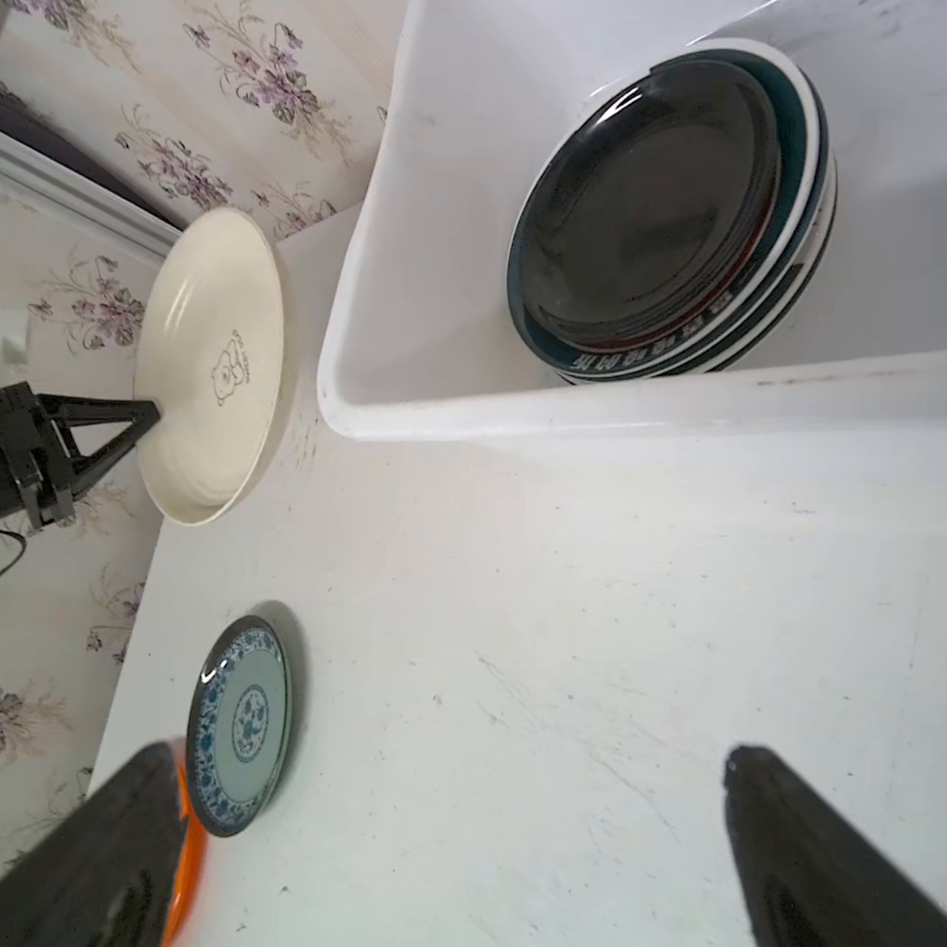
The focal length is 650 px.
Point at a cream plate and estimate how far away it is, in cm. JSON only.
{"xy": [213, 351], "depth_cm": 46.8}
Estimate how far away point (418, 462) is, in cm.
48.2
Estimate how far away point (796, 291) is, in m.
0.295
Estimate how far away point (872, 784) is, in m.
0.244
